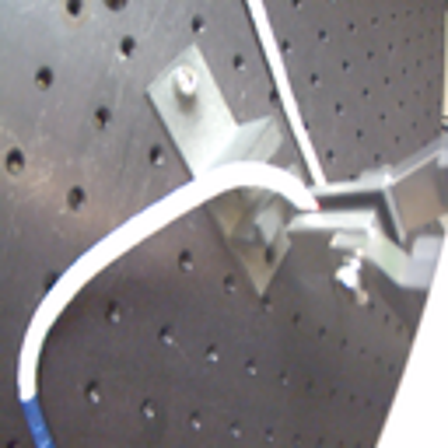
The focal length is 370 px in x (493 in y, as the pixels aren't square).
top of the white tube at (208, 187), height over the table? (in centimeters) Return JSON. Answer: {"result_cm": 4.0}
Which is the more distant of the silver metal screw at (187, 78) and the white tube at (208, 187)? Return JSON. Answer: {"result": "silver metal screw"}
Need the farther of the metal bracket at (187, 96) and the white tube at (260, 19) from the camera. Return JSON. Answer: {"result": "white tube"}
